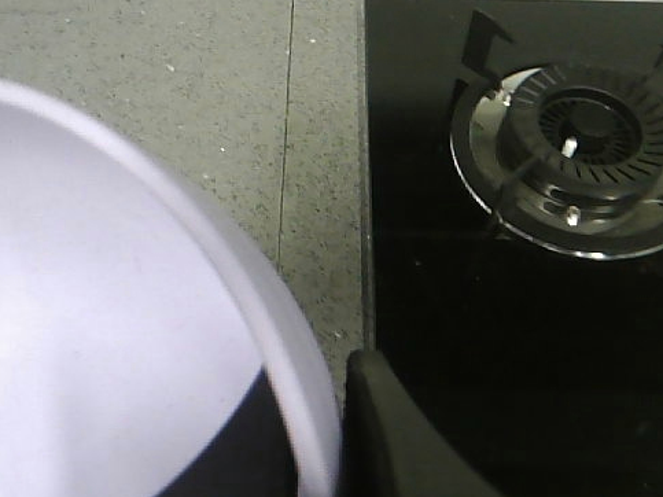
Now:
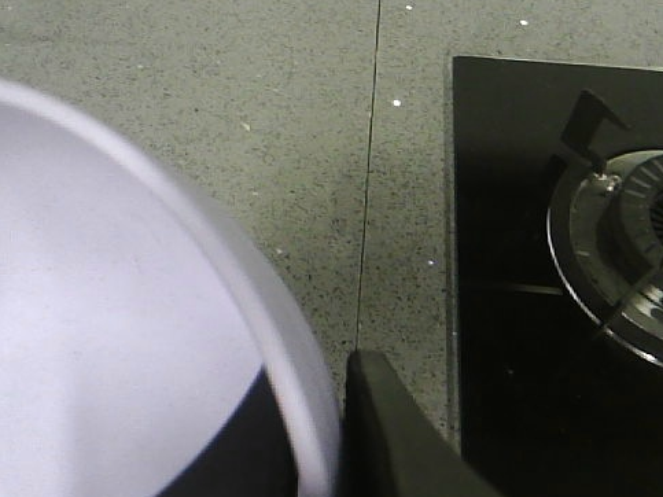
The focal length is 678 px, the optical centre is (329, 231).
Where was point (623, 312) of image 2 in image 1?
[518, 204]
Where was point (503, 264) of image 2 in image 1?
[411, 174]
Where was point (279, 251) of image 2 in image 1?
[205, 176]
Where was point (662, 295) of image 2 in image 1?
[552, 188]
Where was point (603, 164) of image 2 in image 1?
[500, 81]
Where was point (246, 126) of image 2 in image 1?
[170, 68]
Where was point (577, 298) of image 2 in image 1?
[476, 197]
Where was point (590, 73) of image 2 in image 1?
[491, 5]
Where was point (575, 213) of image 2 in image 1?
[476, 125]
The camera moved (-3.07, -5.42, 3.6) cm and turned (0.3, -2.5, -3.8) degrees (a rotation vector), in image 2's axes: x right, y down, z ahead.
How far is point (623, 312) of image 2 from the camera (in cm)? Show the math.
Same point in image 1: (518, 204)
Lens distortion: small
Without the rotation = (518, 204) rotated by (-0.3, 2.5, 3.8) degrees = (552, 221)
Parallax in y = 221 − 312 = -91 px
Pixels from centre = 221 − 231 = -10 px
Depth = (focal length × move down − pixels from centre × move ahead) / parallax = (678 × (-5.42) − (-10) × 3.6) / (-91) = (-3674.76 − (-36)) / (-91) = -3638.76 / (-91) = 40.0 cm
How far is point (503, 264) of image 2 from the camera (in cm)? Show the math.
Same point in image 1: (411, 174)
Lens distortion: small
Without the rotation = (411, 174) rotated by (-0.3, 2.5, 3.8) degrees = (445, 184)
Parallax in y = 184 − 264 = -80 px
Pixels from centre = 184 − 231 = -47 px
Depth = (focal length × move down − pixels from centre × move ahead) / parallax = (678 × (-5.42) − (-47) × 3.6) / (-80) = (-3674.76 − (-169.2)) / (-80) = -3505.56 / (-80) = 43.8 cm
